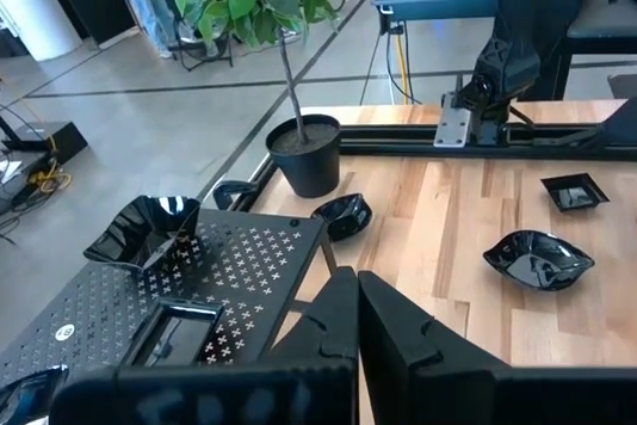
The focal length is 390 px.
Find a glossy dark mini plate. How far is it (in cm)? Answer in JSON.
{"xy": [535, 258], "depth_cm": 43.9}
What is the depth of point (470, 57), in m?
2.777
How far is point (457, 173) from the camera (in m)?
0.606
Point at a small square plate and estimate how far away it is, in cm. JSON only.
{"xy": [575, 191], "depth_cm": 51.0}
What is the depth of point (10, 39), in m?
4.919
